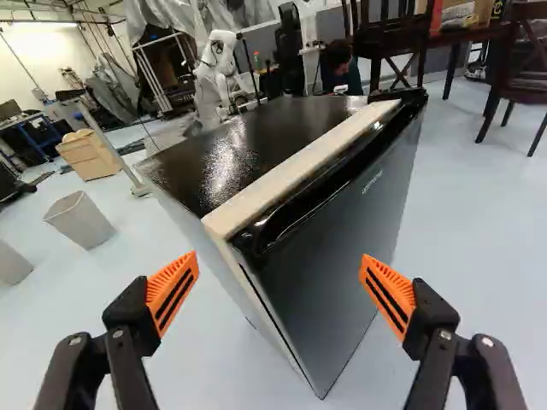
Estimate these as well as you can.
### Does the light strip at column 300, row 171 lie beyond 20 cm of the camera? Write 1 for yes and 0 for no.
1

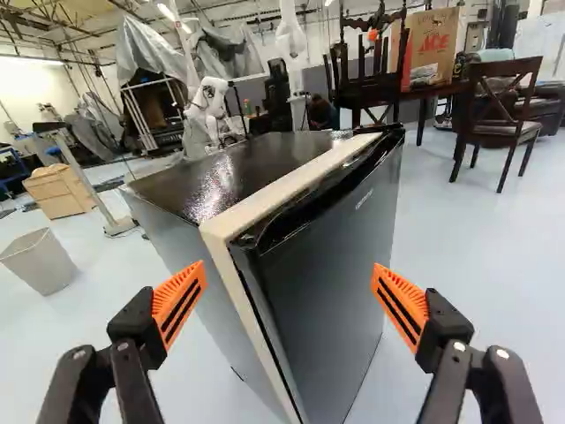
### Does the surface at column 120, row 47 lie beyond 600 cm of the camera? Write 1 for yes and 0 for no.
0

